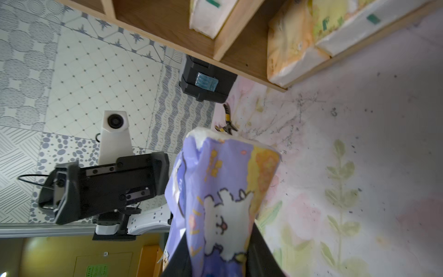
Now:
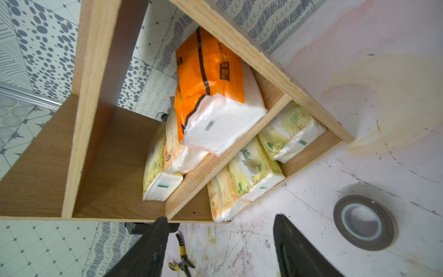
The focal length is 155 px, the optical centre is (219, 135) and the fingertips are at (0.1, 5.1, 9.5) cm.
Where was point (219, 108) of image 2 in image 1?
out of view
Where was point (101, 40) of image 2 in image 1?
out of view
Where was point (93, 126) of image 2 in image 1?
out of view
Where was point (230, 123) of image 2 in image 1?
out of view
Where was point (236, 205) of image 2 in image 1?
[307, 57]
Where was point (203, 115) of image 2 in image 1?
out of view
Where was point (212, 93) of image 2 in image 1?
out of view
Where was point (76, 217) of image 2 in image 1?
[120, 20]
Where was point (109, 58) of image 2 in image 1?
out of view
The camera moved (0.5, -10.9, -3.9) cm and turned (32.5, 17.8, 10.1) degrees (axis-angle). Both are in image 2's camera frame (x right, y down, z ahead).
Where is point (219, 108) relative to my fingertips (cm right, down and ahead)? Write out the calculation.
Match in image 1: out of view, so can't triangulate
Depth by eye: about 14.1 cm
Right of the camera: about 0.0 cm
Down from the camera: about -2.3 cm
Offset = (right, down, depth) - fingertips = (0.0, -2.3, 14.1) - (0.1, 5.1, 9.5) = (-0.1, -7.4, 4.6) cm
Between the fingers? no
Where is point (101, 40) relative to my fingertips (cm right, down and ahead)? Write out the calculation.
Match in image 1: out of view, so can't triangulate
Depth by eye: about 9.5 cm
Right of the camera: about -7.3 cm
Down from the camera: about -5.4 cm
Offset = (right, down, depth) - fingertips = (-7.3, -5.4, 9.5) - (0.1, 5.1, 9.5) = (-7.4, -10.5, 0.0) cm
Between the fingers? no
